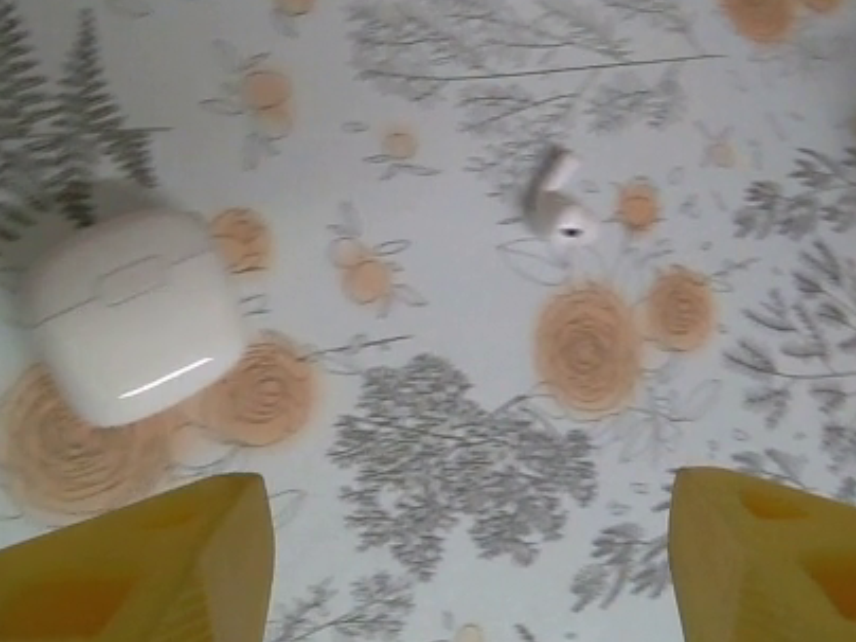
the white charging case located at (132,306) real width (millimeters) ... 43
further back: the earbud located at (556,215) or the white charging case located at (132,306) ... earbud
